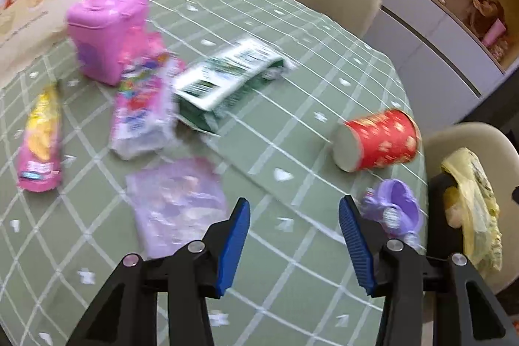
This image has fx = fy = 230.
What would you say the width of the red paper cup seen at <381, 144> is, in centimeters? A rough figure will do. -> 6 cm
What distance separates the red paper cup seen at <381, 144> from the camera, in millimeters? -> 216 mm
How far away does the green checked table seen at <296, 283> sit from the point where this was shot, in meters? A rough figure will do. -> 0.17 m
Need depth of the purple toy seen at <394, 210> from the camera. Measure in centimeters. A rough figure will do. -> 18 cm
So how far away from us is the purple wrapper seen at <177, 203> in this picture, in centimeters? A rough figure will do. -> 17 cm
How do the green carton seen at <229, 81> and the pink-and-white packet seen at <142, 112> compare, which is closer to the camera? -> the pink-and-white packet
